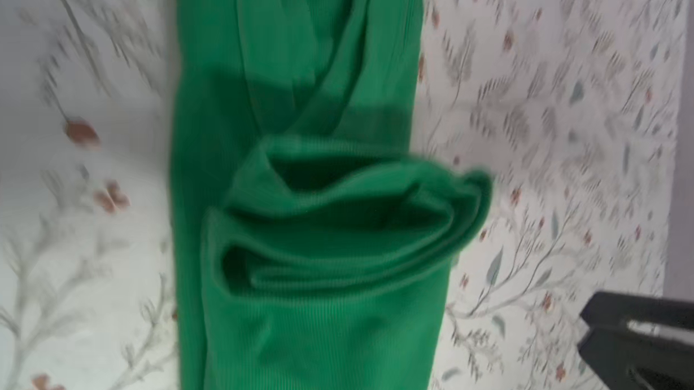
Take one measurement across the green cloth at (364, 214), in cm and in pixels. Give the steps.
Real span: about 14.5 cm
Edge pixels: (173, 214), (485, 214)
Span in pixels = 485 - 173 = 312 px
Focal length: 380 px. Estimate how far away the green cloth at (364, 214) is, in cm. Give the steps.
Depth = focal length * real span / span in pixels = 380 * 14.5 / 312 = 17.7 cm
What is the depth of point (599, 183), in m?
0.389
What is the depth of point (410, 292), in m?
0.193
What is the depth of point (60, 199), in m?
0.149
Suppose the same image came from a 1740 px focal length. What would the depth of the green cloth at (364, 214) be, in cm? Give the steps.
Depth = focal length * real span / span in pixels = 1740 * 14.5 / 312 = 80.9 cm
